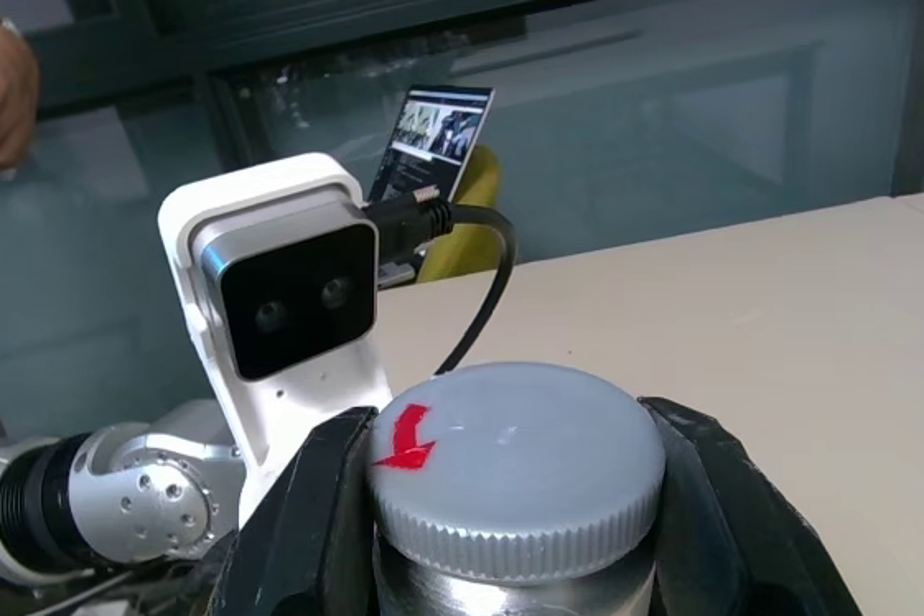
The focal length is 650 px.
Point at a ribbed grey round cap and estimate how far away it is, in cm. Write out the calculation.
Pixel: (519, 470)
Opposite edges: (371, 465), (661, 479)
Size in the image = sqrt((661 - 371)^2 + (479 - 465)^2) = 290 px
Actual size: about 4.8 cm
Depth = focal length * actual size / size in the image = 650 * 4.8 / 290 = 10.8 cm
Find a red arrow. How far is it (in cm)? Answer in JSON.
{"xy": [409, 453], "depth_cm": 10.9}
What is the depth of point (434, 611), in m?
0.11
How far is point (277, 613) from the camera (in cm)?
7.7
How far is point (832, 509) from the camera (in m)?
0.32
